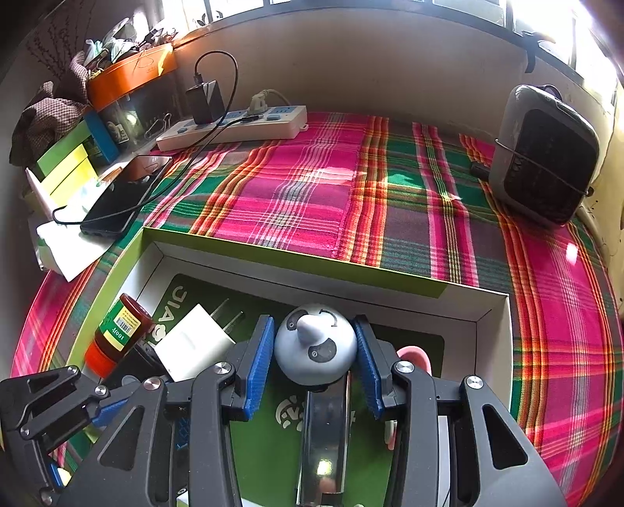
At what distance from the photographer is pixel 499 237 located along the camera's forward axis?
159 millimetres

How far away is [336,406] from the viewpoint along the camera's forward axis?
97mm

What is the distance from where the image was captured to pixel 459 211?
0.580 ft

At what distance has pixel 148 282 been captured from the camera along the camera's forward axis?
158 mm

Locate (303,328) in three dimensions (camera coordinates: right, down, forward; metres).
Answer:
(-0.003, 0.029, 0.100)

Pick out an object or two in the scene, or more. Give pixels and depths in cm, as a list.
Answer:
- grey dome toy [315, 347]: 9.9 cm

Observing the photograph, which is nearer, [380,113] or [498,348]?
[498,348]

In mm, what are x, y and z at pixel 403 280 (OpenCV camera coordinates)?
(44, 9, 109)

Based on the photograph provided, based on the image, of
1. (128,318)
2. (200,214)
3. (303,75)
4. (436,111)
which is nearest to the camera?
(128,318)

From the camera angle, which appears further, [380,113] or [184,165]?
[380,113]

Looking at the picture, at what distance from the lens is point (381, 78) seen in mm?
290

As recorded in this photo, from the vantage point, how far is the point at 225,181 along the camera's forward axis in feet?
0.736

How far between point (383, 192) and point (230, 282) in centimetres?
14.5

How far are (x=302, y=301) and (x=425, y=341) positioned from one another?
0.075m

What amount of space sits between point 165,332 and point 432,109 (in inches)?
17.50

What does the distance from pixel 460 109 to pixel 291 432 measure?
0.448 meters

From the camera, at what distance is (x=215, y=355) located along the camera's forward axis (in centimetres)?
10.7

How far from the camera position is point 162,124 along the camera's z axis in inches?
16.20
